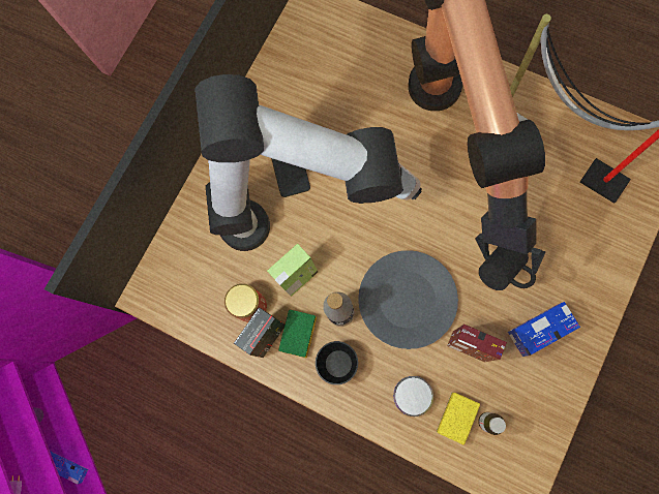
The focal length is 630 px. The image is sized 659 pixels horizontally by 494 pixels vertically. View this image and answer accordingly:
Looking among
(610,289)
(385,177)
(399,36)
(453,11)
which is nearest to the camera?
(385,177)

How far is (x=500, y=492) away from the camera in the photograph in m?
1.329

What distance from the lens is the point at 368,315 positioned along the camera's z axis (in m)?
1.411

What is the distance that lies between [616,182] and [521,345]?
0.445 meters

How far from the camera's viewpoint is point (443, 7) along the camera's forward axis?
1.115 metres

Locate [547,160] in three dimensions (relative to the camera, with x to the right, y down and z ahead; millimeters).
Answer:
(512, -202, 1471)

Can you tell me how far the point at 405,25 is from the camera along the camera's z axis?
157.0 centimetres

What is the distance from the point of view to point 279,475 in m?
2.117

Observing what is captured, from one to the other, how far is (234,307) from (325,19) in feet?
2.528

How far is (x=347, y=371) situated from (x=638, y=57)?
1758mm

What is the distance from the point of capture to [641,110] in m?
2.292

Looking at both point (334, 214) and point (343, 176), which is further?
point (334, 214)

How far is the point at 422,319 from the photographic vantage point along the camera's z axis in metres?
1.411

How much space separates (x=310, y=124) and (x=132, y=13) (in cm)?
178.7

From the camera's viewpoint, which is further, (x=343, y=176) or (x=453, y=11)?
(x=453, y=11)

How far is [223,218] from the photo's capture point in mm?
1270

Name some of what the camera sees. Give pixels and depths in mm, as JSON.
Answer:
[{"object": "box", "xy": [260, 334], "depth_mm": 1275}, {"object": "can", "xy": [243, 302], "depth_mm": 1341}, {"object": "sponge", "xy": [297, 333], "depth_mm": 1391}, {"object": "bottle", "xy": [491, 423], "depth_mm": 1252}]

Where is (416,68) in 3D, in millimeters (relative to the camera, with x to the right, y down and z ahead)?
(196, -402, 1415)
